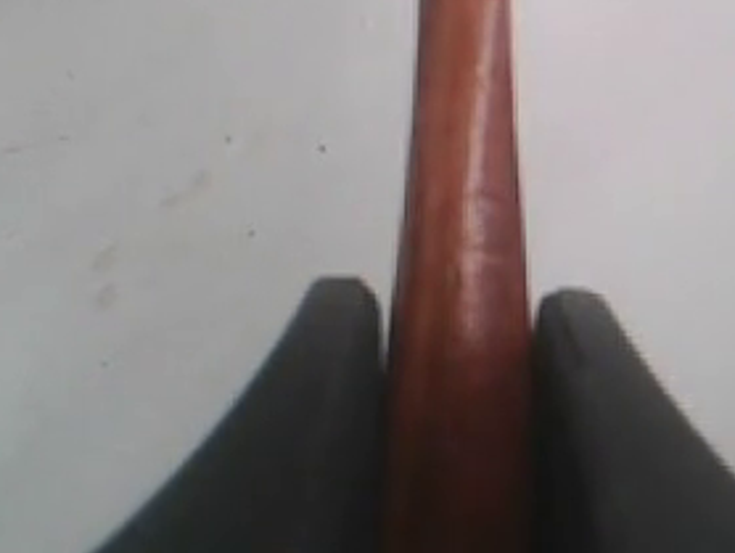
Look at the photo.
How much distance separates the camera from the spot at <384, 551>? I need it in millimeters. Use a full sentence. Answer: The camera sees the spot at <384, 551> at a depth of 99 millimeters.
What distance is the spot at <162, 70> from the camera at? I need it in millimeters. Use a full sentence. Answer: The camera is separated from the spot at <162, 70> by 213 millimeters.
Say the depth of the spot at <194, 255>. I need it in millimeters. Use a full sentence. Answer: The estimated depth of the spot at <194, 255> from the camera is 238 millimeters.
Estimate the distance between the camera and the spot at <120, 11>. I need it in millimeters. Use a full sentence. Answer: The estimated depth of the spot at <120, 11> from the camera is 203 millimeters.
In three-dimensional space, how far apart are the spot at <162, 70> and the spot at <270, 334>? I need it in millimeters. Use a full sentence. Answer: The spot at <162, 70> and the spot at <270, 334> are 68 millimeters apart.
